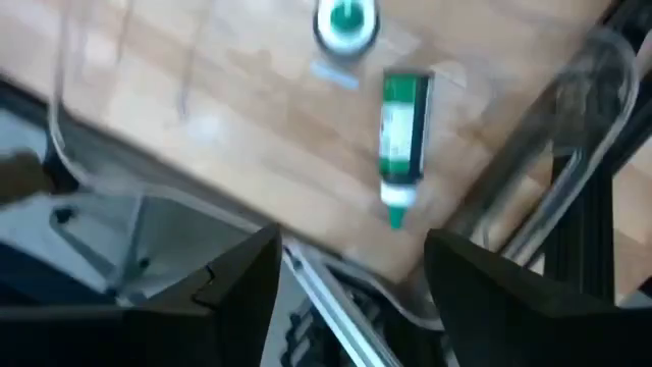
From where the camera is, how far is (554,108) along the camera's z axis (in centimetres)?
23.0

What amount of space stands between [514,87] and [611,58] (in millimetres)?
56

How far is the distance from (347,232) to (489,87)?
6.49 inches

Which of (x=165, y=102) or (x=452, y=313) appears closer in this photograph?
(x=452, y=313)

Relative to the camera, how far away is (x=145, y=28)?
0.832ft

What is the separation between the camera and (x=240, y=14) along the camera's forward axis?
0.25 meters

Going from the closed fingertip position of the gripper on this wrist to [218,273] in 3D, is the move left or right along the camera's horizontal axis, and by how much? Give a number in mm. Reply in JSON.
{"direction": "left", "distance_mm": 33}

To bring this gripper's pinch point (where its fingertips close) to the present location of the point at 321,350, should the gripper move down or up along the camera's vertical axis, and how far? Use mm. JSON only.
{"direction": "down", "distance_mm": 166}

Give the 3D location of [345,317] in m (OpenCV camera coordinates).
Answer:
(0.016, 0.102, 0.249)

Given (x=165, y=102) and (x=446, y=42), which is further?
(x=165, y=102)

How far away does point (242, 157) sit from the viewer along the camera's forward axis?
28.1 centimetres

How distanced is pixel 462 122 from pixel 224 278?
0.790ft

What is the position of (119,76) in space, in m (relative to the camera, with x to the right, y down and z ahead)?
(-0.167, -0.085, 0.267)

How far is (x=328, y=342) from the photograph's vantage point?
0.37 meters

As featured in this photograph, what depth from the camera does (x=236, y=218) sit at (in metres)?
0.30

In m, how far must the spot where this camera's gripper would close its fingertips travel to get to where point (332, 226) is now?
0.19

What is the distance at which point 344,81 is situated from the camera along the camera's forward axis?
0.26 meters

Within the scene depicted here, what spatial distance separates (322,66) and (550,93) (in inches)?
6.68

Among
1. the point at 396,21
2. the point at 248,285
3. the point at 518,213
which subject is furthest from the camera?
the point at 518,213

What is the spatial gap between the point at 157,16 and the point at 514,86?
0.912ft

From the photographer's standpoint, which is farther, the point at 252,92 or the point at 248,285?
the point at 252,92

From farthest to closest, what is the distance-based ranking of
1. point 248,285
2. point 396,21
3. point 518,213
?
point 518,213, point 396,21, point 248,285

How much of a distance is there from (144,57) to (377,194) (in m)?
0.22

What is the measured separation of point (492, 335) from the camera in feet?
0.23

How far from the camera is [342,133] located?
268mm

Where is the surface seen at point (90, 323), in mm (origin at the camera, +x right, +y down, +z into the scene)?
(-24, 15, 34)

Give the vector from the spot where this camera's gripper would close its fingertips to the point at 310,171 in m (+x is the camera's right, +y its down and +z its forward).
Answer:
(-0.023, -0.027, 0.171)
